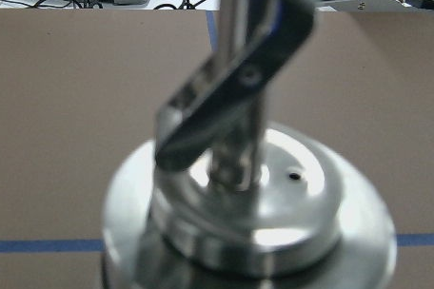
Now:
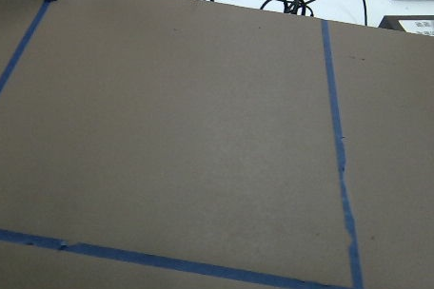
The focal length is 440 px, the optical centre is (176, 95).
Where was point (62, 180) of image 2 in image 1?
out of view
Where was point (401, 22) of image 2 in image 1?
hidden
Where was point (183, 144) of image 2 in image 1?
[47, 128]
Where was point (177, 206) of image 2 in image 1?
[33, 187]
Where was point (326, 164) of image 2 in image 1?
hidden
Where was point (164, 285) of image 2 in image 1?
[4, 271]
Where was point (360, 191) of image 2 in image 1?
hidden
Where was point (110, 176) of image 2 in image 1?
out of view
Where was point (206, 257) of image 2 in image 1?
[64, 233]
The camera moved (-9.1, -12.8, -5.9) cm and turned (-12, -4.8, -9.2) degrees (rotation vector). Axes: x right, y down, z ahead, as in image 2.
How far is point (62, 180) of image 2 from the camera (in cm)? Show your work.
In image 1: out of view, so can't triangulate
Depth ≈ 43.8 cm
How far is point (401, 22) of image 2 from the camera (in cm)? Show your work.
In image 1: hidden, so can't triangulate
Depth ≈ 73.2 cm
